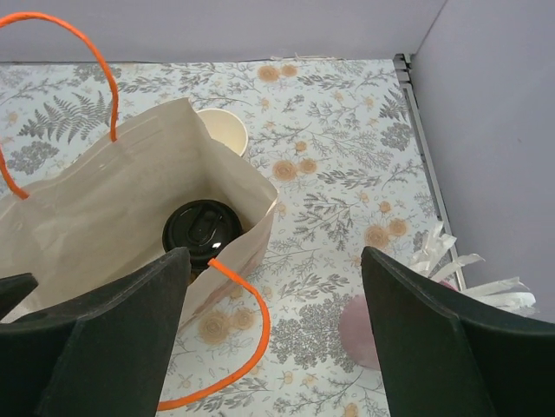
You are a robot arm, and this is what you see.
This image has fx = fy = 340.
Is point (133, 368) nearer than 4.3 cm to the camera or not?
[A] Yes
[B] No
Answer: B
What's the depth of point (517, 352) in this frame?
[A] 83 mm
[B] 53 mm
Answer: B
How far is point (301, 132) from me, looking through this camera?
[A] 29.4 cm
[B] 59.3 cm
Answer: B
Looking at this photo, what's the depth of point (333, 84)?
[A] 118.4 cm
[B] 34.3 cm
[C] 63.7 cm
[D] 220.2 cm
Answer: C
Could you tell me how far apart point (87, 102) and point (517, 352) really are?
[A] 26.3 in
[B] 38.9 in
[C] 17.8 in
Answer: A
